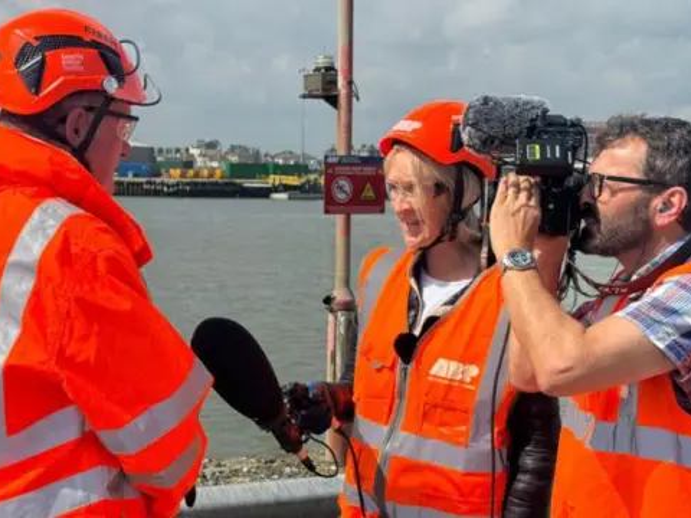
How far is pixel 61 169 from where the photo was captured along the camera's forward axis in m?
1.86

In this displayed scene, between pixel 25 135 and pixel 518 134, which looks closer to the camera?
pixel 25 135

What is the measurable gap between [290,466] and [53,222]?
4216 millimetres

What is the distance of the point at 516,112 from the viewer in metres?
2.32

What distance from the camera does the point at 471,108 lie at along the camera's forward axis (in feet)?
7.87

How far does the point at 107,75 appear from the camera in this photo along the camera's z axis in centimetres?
200

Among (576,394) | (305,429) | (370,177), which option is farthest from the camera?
(370,177)

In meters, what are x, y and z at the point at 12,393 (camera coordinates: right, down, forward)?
(-0.60, 0.24, 1.73)

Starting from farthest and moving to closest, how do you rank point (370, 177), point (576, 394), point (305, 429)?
point (370, 177) > point (305, 429) > point (576, 394)

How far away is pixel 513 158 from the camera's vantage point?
2315mm

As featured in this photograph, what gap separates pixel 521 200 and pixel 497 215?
7 cm

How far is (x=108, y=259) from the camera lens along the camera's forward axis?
1.75 m

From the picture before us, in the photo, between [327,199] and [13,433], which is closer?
[13,433]

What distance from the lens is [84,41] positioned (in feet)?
6.55

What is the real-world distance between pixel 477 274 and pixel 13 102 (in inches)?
51.8

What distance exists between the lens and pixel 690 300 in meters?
1.94

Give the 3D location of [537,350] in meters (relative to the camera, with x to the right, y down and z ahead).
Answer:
(0.40, 0.19, 2.01)

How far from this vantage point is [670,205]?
2110 millimetres

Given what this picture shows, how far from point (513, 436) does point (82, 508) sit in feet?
3.84

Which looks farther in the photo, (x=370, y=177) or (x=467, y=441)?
(x=370, y=177)

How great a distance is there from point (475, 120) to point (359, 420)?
0.89 metres

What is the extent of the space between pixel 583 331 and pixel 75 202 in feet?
3.47

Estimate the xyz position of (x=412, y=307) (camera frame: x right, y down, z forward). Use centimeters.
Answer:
(19, 13, 267)
